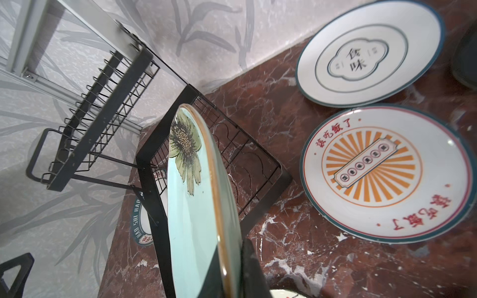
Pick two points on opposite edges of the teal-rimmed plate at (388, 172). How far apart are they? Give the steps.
Actual span ≈ 17.5 cm
Edge pixels: (386, 242), (390, 104)
Apparent span = √((390 − 386)² + (242 − 104)²) = 138 px
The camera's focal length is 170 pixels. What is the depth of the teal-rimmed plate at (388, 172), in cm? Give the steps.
Distance = focal length × actual span / apparent span = 170 × 17.5 / 138 = 21.6 cm
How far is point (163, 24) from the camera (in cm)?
41.9
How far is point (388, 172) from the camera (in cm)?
22.7
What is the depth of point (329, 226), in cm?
25.1
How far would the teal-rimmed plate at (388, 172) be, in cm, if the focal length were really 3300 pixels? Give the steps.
Distance = focal length × actual span / apparent span = 3300 × 17.5 / 138 = 418.5 cm
